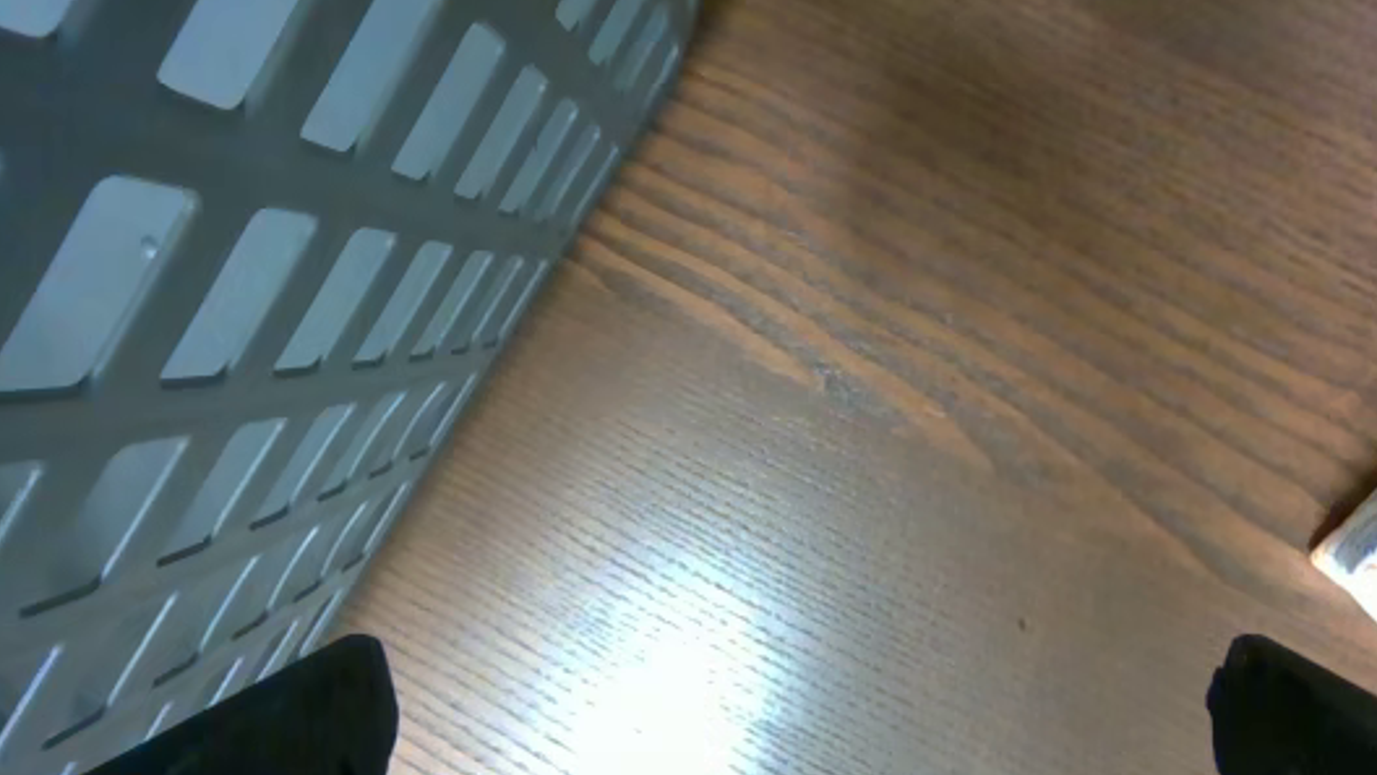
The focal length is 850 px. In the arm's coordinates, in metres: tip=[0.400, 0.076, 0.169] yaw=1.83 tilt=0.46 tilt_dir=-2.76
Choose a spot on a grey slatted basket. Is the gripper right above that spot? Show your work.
Grey slatted basket: at (303, 113)
Going straight down, the gripper lands at: (824, 491)
Offset right in the image ≈ -0.068 m
Offset up in the image ≈ 0.071 m
Image right, in the arm's axes = (cos(yaw), sin(yaw)) = (cos(1.83), sin(1.83)) = (-0.256, 0.967)
Image up, in the arm's axes = (-sin(yaw), cos(yaw)) = (-0.967, -0.256)
Move = offset right × image right + offset up × image up = -0.068 × (-0.256, 0.967) + 0.071 × (-0.967, -0.256) = (-0.051, -0.084) m
Target = tip + move = (0.400, 0.076) + (-0.051, -0.084) = (0.349, -0.008) m
Distance to move = √((-0.051)² + (-0.084)²) = 0.098 m
Lined up (within 0.02 m)? 0.098 ≥ 0.02, so no
